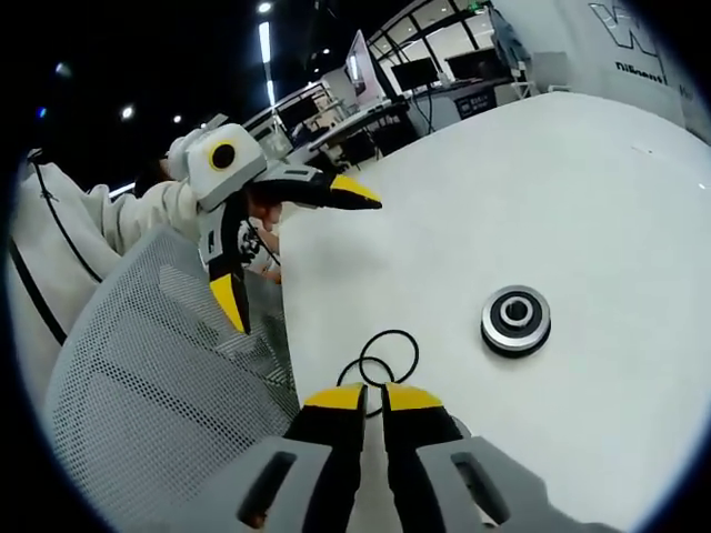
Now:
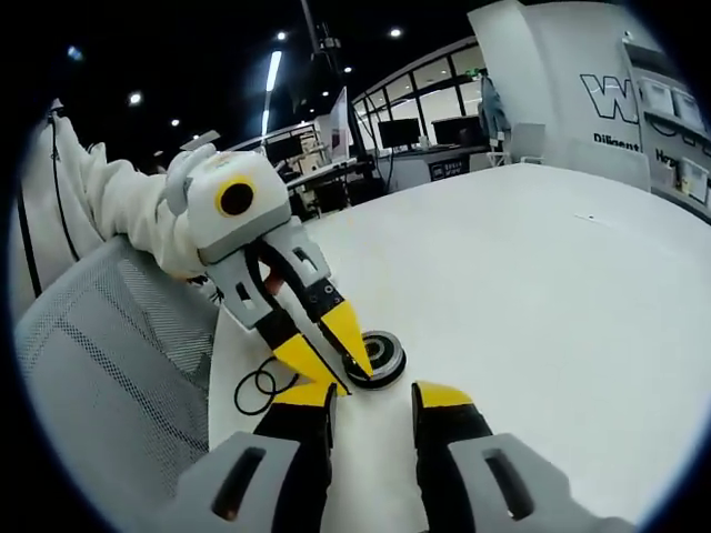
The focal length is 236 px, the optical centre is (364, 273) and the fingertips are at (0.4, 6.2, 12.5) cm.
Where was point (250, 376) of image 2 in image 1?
[353, 366]
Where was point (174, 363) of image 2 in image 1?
[234, 360]
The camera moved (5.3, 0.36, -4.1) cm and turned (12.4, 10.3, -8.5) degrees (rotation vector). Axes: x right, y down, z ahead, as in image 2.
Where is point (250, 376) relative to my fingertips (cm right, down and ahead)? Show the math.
Same point in image 1: (353, 366)
Lens distortion: too large to triangulate
Depth ≈ 17.7 cm
Right of the camera ≈ -10.1 cm
Down from the camera ≈ 9.2 cm
Offset = (right, down, depth) - fingertips = (-10.1, 9.2, 17.7) - (0.4, 6.2, 12.5) = (-10.5, 3.0, 5.2) cm
If I closed now, would that point be between the fingertips? no
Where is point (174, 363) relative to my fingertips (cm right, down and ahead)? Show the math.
Same point in image 1: (234, 360)
Lens distortion: too large to triangulate
Depth ≈ 17.8 cm
Right of the camera ≈ -20.4 cm
Down from the camera ≈ 9.7 cm
Offset = (right, down, depth) - fingertips = (-20.4, 9.7, 17.8) - (0.4, 6.2, 12.5) = (-20.8, 3.5, 5.3) cm
If I closed now, would that point be between the fingertips? no
